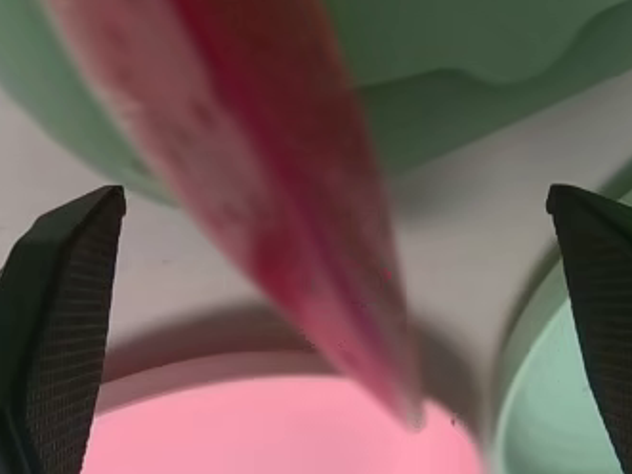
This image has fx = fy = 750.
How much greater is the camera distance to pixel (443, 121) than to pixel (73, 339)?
8cm.

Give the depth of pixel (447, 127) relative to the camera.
19cm.

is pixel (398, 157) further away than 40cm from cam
No.

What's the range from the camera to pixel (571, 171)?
21cm.

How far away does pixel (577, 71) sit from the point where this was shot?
19cm.

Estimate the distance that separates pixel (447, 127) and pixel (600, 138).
5cm.

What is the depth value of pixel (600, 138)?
21cm.

